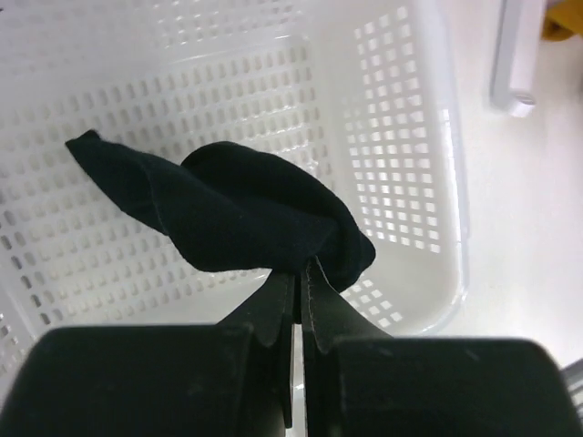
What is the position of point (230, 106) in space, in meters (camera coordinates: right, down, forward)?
(-0.050, -0.087, 0.274)

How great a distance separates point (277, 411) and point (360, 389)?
43 millimetres

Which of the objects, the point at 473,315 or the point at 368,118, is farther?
the point at 473,315

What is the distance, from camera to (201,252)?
0.15 metres

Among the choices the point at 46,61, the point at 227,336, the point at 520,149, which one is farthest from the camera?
the point at 520,149

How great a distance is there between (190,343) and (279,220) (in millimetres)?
114

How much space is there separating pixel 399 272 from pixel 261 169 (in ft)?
0.53

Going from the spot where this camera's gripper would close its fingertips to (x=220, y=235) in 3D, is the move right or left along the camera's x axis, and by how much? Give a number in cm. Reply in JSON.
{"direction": "left", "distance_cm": 3.2}

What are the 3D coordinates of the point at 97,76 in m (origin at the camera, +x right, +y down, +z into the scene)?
(-0.138, -0.098, 0.243)

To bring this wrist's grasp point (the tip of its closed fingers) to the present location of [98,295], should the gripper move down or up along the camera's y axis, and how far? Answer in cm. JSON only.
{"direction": "down", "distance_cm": 4.1}

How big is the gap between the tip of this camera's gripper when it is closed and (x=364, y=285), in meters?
0.15

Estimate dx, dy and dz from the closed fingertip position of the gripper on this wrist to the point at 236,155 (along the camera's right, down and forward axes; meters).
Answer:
(-0.030, -0.050, 0.021)

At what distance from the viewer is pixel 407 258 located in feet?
0.88

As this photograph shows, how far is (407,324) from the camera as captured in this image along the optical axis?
248mm

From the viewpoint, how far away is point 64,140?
0.24m

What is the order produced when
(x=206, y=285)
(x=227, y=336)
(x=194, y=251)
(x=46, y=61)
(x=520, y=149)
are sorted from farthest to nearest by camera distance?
1. (x=520, y=149)
2. (x=206, y=285)
3. (x=46, y=61)
4. (x=194, y=251)
5. (x=227, y=336)

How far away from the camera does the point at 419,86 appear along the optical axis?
0.21 meters

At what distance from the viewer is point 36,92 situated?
23.5cm

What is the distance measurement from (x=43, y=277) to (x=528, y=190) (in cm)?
46.9

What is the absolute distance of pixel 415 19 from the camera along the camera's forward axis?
0.20 m

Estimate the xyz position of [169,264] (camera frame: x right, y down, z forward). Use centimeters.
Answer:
(-10.2, 3.7, 28.7)

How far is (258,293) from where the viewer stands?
10.2cm

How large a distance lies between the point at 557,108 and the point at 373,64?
272 mm

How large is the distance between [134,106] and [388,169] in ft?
0.62

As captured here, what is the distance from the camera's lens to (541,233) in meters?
0.41

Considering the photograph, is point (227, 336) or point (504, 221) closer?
point (227, 336)

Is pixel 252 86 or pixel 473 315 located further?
pixel 473 315
